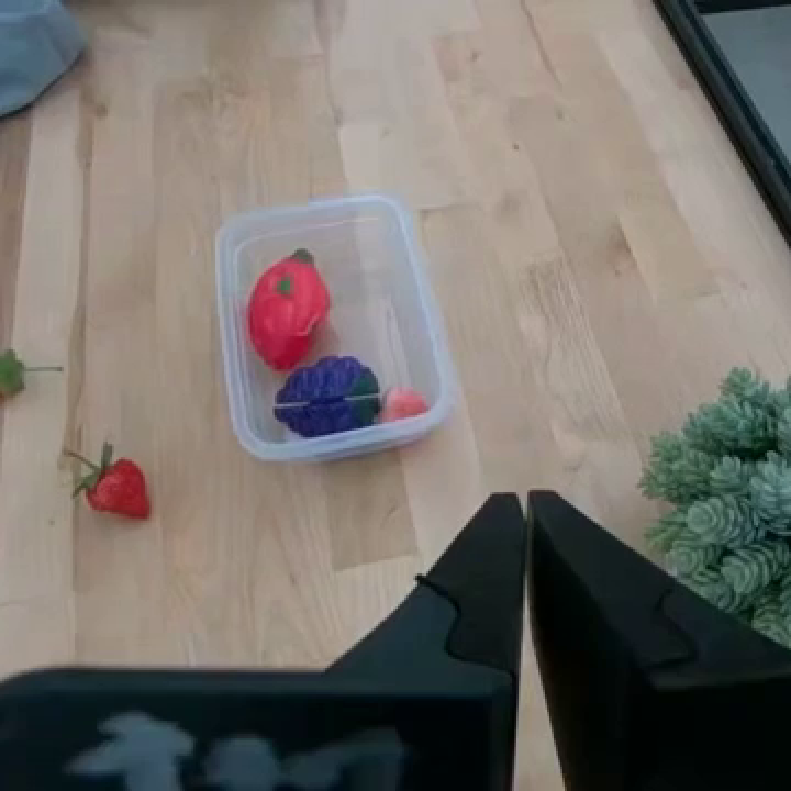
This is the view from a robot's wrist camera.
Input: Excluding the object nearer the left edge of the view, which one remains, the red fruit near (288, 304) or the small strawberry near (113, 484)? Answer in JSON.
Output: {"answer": "the red fruit"}
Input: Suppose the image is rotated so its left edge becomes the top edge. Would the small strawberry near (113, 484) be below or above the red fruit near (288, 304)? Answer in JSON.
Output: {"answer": "above"}
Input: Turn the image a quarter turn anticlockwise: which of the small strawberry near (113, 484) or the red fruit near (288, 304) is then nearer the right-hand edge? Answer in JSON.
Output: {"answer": "the small strawberry"}
